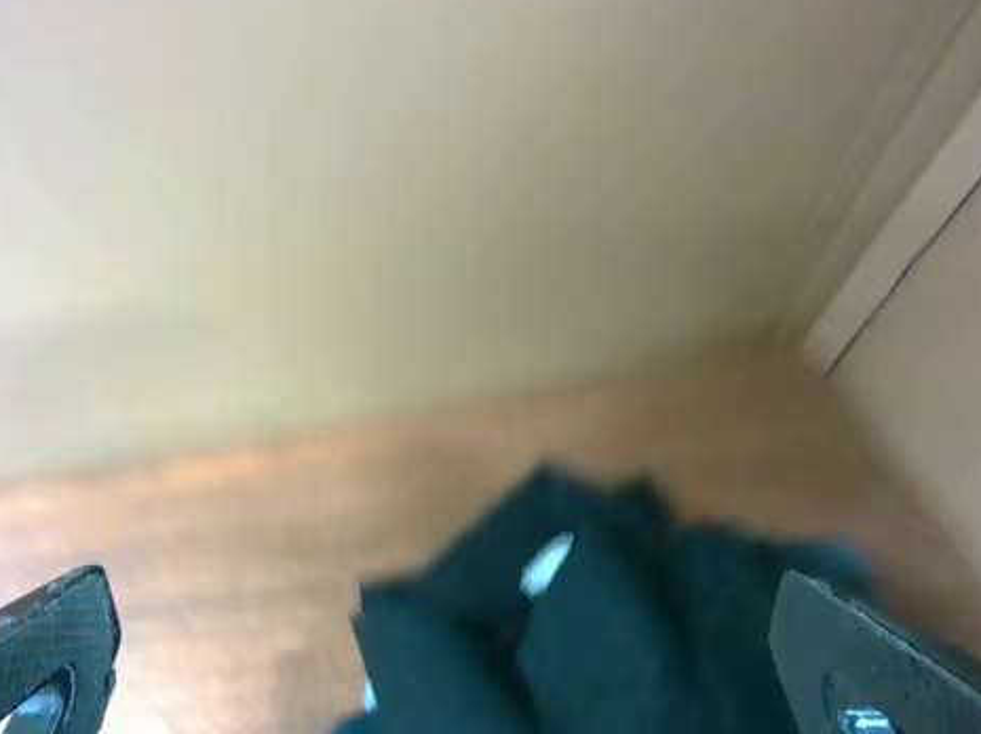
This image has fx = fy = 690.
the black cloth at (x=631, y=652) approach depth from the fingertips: 13.2 centimetres
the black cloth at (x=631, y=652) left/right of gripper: right
